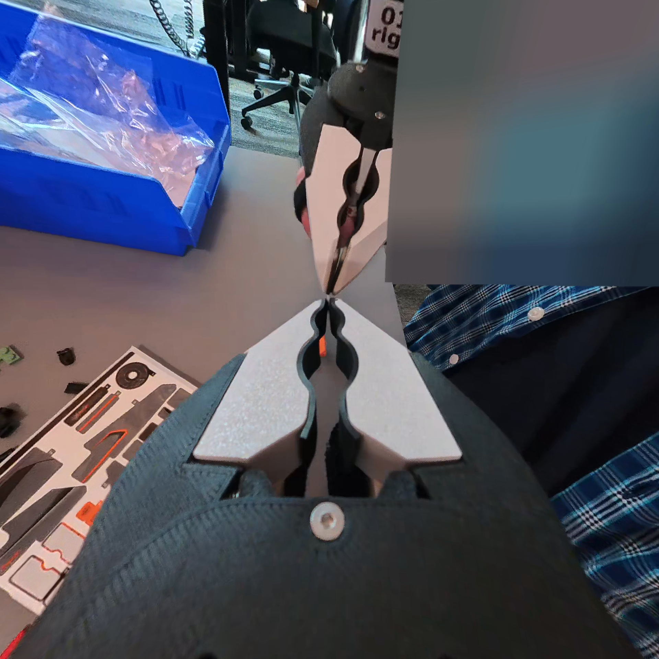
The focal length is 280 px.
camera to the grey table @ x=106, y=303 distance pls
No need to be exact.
0.26 metres
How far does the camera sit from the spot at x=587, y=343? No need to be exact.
0.19 metres
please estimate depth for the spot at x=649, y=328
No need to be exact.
0.17 metres
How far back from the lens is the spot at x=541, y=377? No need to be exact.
0.21 metres
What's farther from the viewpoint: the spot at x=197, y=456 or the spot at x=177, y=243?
the spot at x=177, y=243
